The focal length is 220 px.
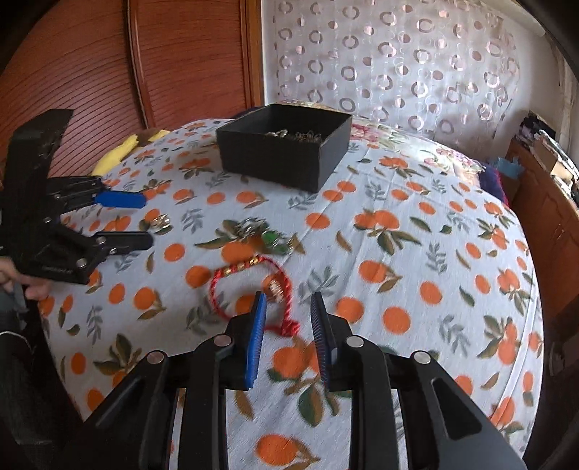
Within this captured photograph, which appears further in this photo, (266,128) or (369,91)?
(369,91)

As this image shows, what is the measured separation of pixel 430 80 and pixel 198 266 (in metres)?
2.138

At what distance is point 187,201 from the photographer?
0.747ft

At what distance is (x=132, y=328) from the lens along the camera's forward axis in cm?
13.0

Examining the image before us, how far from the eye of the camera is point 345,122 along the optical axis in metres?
0.229

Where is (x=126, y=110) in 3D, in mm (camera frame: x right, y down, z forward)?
(-672, -556, 617)

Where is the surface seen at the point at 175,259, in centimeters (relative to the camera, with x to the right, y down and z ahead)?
(-9.7, 1.3, 17.4)

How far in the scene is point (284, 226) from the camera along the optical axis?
0.197m

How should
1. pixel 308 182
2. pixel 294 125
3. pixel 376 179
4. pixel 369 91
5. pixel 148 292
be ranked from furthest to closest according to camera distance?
pixel 369 91, pixel 294 125, pixel 376 179, pixel 308 182, pixel 148 292

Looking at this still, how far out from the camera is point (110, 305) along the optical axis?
0.461 feet

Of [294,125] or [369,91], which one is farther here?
[369,91]

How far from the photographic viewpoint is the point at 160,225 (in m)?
0.203

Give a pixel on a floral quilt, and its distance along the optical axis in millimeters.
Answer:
(391,137), 1007 millimeters

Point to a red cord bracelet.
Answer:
(250, 282)

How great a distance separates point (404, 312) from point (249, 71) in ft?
4.949

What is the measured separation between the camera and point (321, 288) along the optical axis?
15.5 cm

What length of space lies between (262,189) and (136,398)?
21.9cm

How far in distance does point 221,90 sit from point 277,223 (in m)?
1.210

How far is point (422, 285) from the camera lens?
15.1 centimetres

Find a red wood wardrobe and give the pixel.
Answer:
(108, 72)
